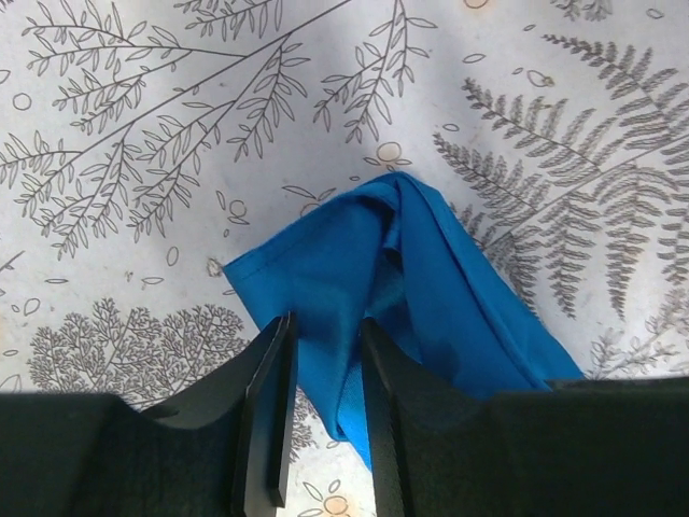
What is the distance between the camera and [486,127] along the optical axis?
0.16 metres

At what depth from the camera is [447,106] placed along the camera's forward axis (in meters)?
0.15

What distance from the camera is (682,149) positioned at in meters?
0.16

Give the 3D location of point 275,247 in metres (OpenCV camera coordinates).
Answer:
(-0.024, -0.004, 0.159)

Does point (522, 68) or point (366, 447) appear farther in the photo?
point (366, 447)

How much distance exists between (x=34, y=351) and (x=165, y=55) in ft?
0.40

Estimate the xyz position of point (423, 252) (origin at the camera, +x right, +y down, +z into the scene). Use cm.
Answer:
(2.5, -0.2, 14.6)

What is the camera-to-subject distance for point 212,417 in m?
0.07

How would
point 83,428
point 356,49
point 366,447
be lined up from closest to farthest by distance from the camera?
point 83,428, point 356,49, point 366,447

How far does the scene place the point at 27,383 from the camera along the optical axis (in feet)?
0.58

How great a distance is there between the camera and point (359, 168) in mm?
160

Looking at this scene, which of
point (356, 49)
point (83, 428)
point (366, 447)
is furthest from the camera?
point (366, 447)

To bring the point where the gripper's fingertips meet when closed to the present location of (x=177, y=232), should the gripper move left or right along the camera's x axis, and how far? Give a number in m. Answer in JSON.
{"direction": "left", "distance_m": 0.054}

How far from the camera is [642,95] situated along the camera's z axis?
0.506ft

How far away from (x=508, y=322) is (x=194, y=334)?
0.367ft

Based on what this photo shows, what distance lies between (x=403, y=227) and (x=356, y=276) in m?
0.02

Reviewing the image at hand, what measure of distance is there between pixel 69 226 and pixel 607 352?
20.4 centimetres

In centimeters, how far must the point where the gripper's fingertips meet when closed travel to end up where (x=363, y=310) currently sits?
1.4

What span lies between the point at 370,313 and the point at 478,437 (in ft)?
0.39

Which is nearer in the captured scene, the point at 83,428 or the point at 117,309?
the point at 83,428

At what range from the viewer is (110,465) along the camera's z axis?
3.4cm

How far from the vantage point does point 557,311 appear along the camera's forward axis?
170 mm

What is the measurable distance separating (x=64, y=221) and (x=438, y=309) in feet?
0.44

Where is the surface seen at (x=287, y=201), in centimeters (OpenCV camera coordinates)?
(-2.0, -2.0, 16.2)

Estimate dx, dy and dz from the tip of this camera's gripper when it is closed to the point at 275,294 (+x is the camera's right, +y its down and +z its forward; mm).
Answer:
(-18, -8, 9)

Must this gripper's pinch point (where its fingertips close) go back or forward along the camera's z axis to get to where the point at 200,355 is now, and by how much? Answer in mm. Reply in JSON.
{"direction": "forward", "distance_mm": 26}
